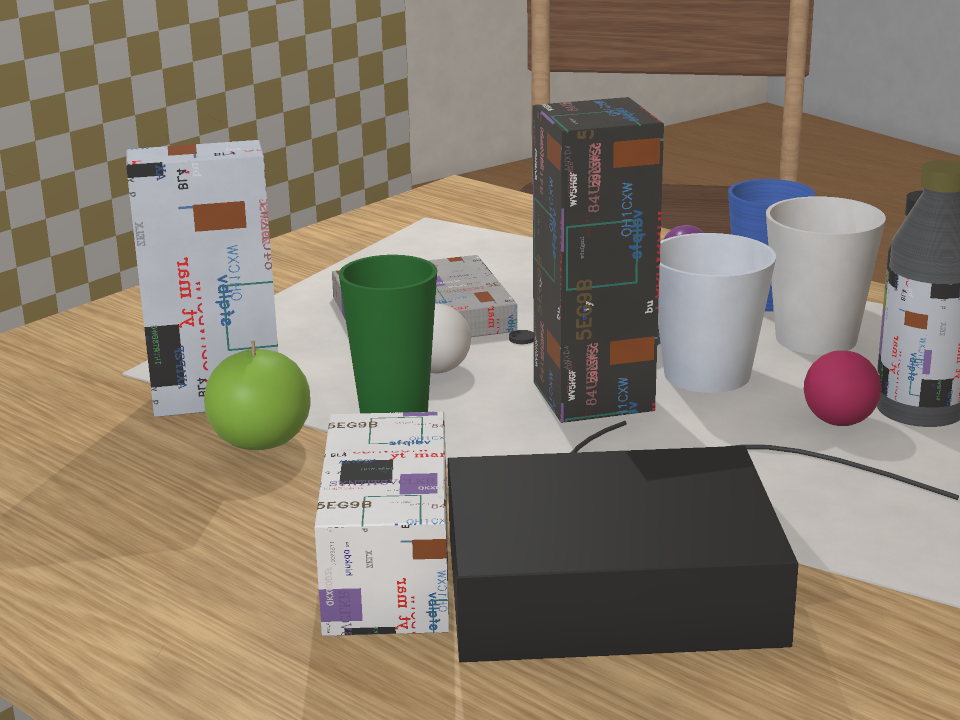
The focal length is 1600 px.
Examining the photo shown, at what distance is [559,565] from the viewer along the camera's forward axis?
84.5cm

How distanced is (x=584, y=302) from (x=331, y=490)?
0.272 meters

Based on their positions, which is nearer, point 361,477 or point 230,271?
point 361,477

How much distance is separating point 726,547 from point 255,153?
435 millimetres

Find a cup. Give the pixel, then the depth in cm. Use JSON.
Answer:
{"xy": [822, 270], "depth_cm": 118.3}

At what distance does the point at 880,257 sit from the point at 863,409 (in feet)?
8.151

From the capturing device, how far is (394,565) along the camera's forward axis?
2.849ft

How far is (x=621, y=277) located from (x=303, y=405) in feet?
0.761

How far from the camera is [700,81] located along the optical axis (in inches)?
176.46

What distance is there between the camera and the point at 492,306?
4.126 feet

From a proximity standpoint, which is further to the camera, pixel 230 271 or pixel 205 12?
pixel 205 12

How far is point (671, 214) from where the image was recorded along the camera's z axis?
92.65 inches

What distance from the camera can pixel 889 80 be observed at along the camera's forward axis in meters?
4.279

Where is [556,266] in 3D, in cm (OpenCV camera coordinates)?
(5.2, -6.3, 108.4)

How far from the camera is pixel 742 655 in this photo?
0.863 m

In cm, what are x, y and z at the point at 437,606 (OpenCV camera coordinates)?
(-2.3, 13.6, 88.0)

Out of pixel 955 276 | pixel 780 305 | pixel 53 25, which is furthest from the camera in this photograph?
pixel 53 25

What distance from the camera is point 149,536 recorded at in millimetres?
990
